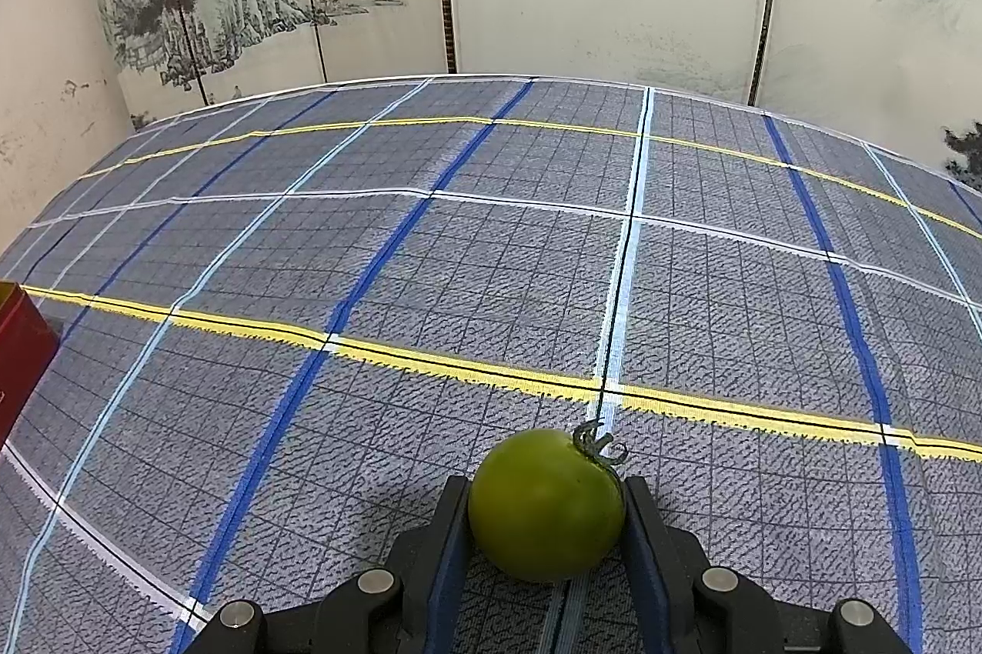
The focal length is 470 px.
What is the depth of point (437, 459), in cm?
13.6
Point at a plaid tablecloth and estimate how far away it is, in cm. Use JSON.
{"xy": [700, 279], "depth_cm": 18.8}
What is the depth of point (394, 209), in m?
0.224
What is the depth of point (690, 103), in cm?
34.1
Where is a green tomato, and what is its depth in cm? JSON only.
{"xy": [542, 514], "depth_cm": 9.5}
